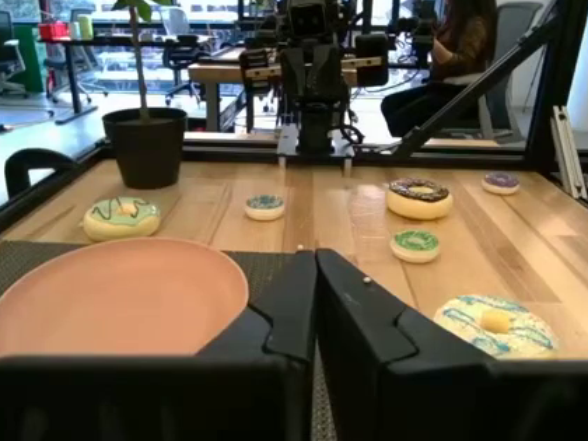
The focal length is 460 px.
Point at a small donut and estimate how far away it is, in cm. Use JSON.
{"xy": [417, 200], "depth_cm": 54.6}
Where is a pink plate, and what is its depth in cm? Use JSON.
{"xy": [140, 296], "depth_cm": 39.2}
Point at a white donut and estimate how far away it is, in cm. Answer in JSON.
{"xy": [520, 338], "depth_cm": 30.9}
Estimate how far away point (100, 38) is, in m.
3.998
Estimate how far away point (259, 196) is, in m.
0.590
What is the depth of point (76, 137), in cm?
369.5
